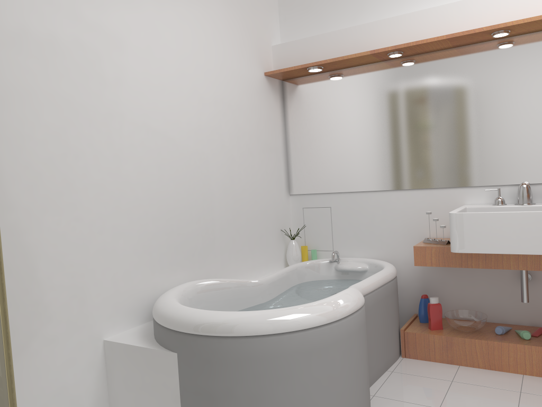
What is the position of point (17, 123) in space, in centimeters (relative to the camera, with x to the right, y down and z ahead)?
(-99, -31, 184)

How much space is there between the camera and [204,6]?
2.85 m

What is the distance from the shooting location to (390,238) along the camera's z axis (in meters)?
3.30

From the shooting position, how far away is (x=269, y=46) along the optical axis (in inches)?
137

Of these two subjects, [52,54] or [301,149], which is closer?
[52,54]

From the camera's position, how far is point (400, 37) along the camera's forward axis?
119 inches

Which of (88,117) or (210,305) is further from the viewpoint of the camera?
(210,305)

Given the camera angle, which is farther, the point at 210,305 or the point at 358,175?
the point at 358,175

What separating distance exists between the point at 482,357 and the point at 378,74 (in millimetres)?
1919

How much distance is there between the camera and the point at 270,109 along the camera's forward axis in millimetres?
3471

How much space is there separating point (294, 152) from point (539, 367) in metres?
2.11

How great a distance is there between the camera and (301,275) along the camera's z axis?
3.29 metres

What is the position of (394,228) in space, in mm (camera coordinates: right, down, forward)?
(860, 176, 3281)

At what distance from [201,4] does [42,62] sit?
1206mm

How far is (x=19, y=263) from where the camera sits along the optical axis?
1827 millimetres

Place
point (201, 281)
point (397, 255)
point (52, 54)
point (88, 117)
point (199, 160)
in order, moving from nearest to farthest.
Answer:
1. point (52, 54)
2. point (88, 117)
3. point (201, 281)
4. point (199, 160)
5. point (397, 255)

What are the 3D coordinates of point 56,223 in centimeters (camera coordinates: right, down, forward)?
(-90, 9, 197)

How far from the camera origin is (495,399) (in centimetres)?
235

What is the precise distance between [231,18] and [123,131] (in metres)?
1.26

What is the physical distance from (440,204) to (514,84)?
848 millimetres

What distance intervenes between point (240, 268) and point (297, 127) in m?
1.20

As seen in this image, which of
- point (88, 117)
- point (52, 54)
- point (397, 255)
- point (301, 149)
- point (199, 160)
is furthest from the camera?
point (301, 149)

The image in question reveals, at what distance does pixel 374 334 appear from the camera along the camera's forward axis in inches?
104
